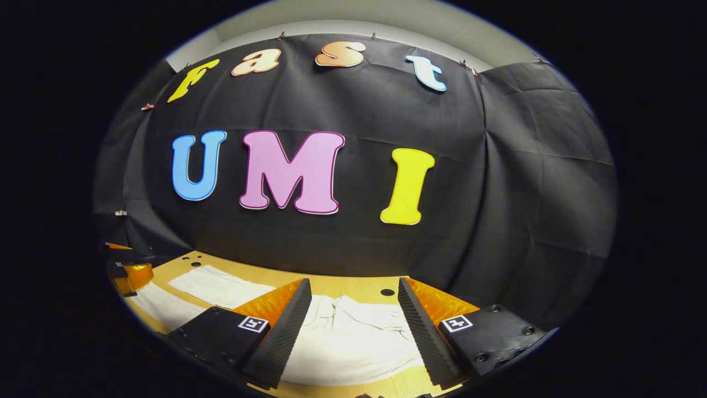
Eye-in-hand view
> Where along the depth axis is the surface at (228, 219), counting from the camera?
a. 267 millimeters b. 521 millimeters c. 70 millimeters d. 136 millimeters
b
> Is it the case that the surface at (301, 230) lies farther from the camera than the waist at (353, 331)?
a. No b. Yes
b
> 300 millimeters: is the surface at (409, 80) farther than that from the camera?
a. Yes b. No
a
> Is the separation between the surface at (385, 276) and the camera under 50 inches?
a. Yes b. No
a
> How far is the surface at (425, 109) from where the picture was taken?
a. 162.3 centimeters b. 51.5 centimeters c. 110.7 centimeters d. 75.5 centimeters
b
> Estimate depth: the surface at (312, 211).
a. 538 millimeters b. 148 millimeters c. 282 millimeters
a
